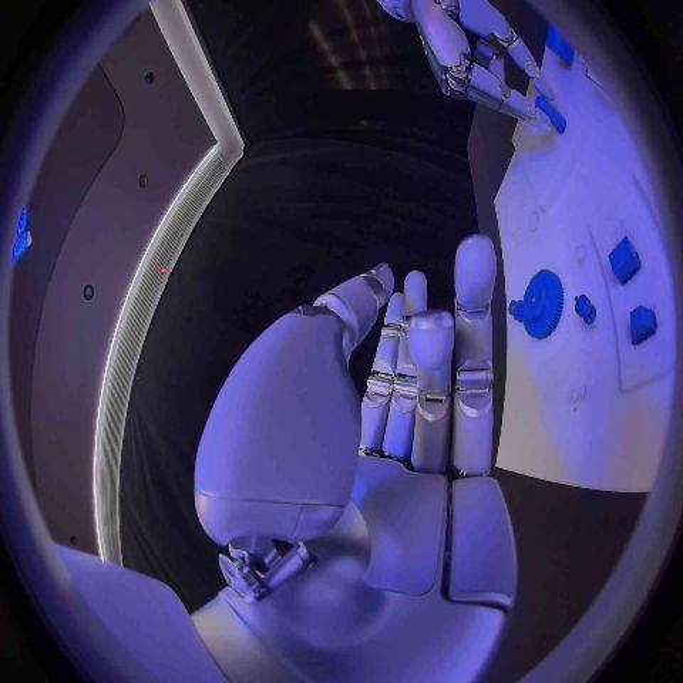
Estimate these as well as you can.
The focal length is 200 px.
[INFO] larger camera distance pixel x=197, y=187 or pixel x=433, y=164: Pixel x=197, y=187.
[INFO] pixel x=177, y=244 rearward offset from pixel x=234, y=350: 21.9 cm.
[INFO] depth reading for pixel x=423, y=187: 69.6 cm.
